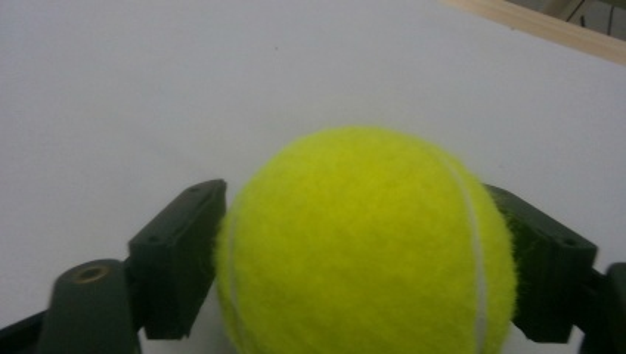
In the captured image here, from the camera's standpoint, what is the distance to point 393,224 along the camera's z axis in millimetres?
62

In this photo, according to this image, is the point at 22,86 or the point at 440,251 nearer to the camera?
the point at 440,251

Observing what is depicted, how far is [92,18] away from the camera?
187 mm

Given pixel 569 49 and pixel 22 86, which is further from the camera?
pixel 569 49

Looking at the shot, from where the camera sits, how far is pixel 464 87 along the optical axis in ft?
0.621

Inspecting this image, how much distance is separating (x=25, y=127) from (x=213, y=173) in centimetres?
8.6

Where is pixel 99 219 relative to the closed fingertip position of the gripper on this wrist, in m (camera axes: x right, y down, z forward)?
(-0.090, 0.010, 0.009)

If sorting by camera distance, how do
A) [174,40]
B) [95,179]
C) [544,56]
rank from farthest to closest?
[544,56] → [174,40] → [95,179]

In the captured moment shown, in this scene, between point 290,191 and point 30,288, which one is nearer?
point 290,191

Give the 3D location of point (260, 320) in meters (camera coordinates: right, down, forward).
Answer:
(-0.010, 0.029, 0.063)

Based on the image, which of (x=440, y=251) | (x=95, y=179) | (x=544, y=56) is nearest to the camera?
(x=440, y=251)

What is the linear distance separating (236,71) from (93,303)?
146 millimetres

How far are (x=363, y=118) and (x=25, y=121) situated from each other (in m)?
0.156

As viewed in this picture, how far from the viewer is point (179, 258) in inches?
2.52

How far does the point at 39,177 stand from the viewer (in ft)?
0.420

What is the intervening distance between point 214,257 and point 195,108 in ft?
0.336

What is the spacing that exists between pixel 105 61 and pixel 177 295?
15.8 centimetres

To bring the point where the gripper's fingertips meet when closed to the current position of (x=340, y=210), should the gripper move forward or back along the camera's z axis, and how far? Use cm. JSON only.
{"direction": "back", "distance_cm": 4.9}

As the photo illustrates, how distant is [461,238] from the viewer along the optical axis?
0.208 feet

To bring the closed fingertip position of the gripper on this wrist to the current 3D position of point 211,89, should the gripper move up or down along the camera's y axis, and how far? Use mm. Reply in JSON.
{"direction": "up", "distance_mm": 52}

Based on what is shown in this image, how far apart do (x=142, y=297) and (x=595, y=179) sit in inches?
8.02

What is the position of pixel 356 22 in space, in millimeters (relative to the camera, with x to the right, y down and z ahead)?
(30, -103, 214)

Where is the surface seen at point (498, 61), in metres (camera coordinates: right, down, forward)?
(0.122, -0.076, 0.208)

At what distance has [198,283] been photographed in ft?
0.235

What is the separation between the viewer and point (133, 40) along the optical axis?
0.180 m

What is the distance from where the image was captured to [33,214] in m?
0.119

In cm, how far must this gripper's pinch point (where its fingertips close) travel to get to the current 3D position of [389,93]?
9.2
